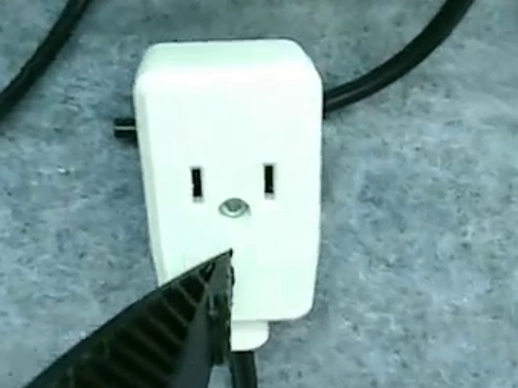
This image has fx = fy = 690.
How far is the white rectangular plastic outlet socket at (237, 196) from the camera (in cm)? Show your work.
Actual span ≈ 3.0 cm
Edges: (144, 196), (320, 196)
Apparent span = 320 - 144 = 176 px
Depth = focal length × actual span / apparent span = 690 × 3.0 / 176 = 11.8 cm
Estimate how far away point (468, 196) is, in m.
0.14
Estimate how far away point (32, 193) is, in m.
0.13
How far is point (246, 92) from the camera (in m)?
0.11
